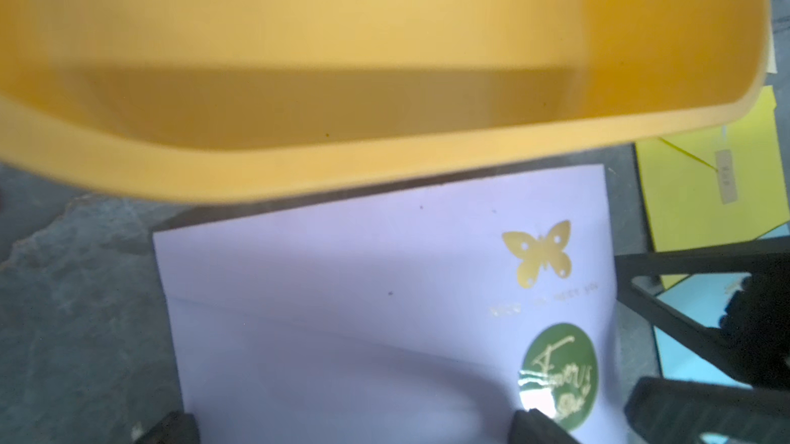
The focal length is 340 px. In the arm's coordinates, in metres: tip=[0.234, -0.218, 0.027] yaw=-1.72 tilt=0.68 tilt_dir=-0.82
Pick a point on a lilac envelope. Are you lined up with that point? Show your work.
Lilac envelope: pixel (357, 321)
Going straight down, the gripper lands at: (327, 399)
Gap right in the image: about 0.010 m
Gap up in the image: about 0.024 m
Image right, in the arm's axes = (cos(yaw), sin(yaw)) = (cos(-1.72), sin(-1.72)) = (-0.149, -0.989)
Image up, in the arm's axes = (-sin(yaw), cos(yaw)) = (0.989, -0.149)
Move = gap right * image right + gap up * image up = 0.010 * (-0.149, -0.989) + 0.024 * (0.989, -0.149) = (0.022, -0.013) m
Goal = tip + move = (0.234, -0.218) + (0.022, -0.013) = (0.256, -0.231) m
Distance to move = sqrt(0.022^2 + (-0.013)^2) = 0.026 m
Lined up (within 0.02 m)? 0.026 >= 0.02, so no
